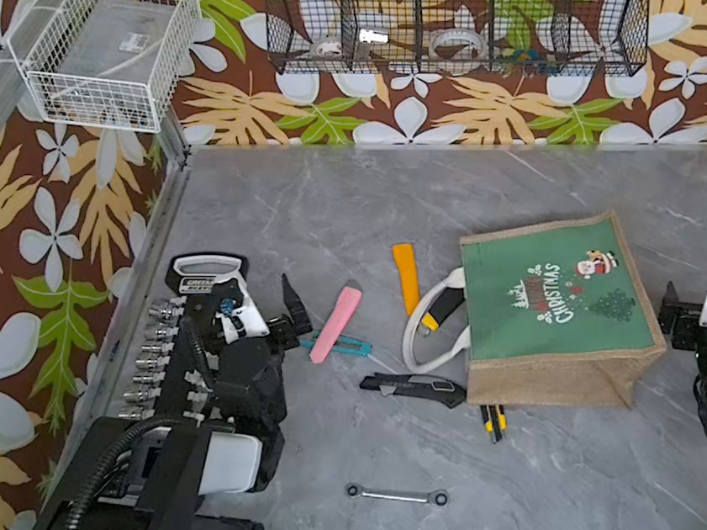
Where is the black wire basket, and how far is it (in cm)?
(379, 7), 101.2 cm
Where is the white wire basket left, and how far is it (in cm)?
(102, 46), 86.5 cm
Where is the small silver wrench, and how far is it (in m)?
(440, 499), 0.819 m
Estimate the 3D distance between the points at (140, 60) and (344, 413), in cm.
57.2
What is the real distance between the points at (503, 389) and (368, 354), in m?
0.216
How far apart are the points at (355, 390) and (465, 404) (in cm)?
16.5
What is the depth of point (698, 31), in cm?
106.1
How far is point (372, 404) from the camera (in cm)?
90.5
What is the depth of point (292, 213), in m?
1.124
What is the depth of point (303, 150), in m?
1.238
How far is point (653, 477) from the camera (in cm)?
84.3
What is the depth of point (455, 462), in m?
0.854
